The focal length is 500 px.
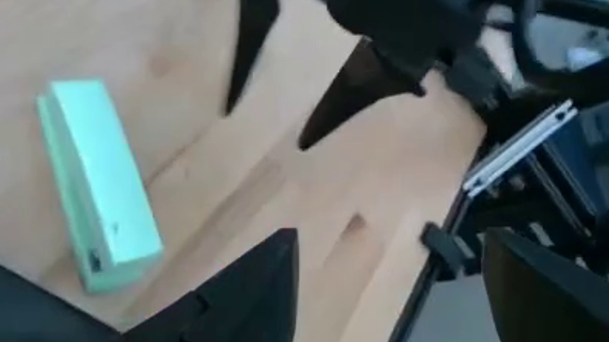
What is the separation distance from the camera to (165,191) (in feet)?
1.129

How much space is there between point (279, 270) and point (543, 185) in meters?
0.631

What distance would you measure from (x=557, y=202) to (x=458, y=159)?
7.22 inches

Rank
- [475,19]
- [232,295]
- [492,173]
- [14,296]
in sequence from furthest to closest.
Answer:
[492,173] → [14,296] → [475,19] → [232,295]

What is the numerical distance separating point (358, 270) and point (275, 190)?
10.1 centimetres

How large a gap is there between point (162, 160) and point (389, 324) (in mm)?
233

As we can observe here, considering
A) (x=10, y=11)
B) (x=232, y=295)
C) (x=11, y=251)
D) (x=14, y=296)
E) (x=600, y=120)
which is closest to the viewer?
(x=232, y=295)

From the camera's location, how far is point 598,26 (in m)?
0.476

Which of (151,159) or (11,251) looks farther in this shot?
(151,159)

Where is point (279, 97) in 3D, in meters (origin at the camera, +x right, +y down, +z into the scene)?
(-0.020, -0.062, 0.426)

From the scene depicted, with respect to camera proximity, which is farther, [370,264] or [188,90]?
[370,264]

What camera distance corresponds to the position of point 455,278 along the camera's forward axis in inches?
19.56

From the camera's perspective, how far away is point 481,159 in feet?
1.939

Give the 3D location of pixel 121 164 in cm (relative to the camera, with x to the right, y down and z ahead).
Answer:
(-10.0, -0.4, 28.3)

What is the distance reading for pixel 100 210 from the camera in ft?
0.871

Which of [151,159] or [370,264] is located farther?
[370,264]

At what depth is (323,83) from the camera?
18.20 inches

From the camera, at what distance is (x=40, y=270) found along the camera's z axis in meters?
0.288

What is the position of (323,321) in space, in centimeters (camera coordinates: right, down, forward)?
(1.5, 11.6, 38.9)

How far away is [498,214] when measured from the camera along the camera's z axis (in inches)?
27.00

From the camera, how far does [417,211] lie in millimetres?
491

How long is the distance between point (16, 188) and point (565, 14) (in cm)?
49.3

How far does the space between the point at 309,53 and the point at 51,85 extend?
0.236 metres
